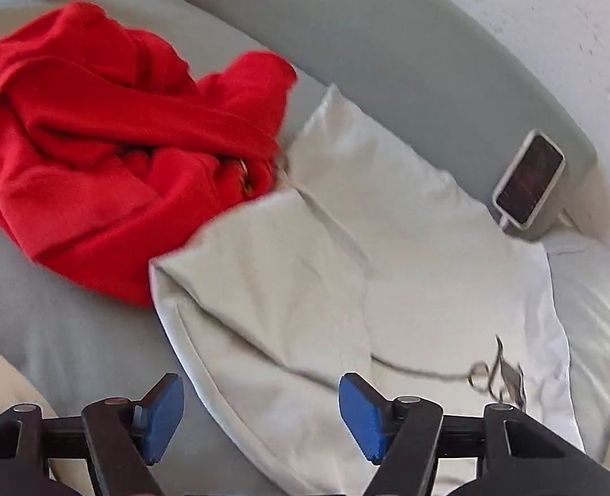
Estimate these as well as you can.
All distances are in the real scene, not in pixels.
The straight-line distance between the spot at pixel x=409, y=245 and the spot at pixel x=361, y=325 is eighteen centimetres.
The scene depth at the spot at pixel x=155, y=257 is nineteen centimetres.
The difference in camera distance, the spot at pixel x=329, y=186 minus the spot at pixel x=361, y=325, is thirteen centimetres.
In this photo, of the spot at pixel x=296, y=50 and the spot at pixel x=409, y=245, the one closer to the camera is the spot at pixel x=409, y=245.
In this image, the depth of the spot at pixel x=539, y=487 is roughly six centimetres.
The distance from the camera to the spot at pixel x=293, y=98 comes out to fifty-two centimetres.
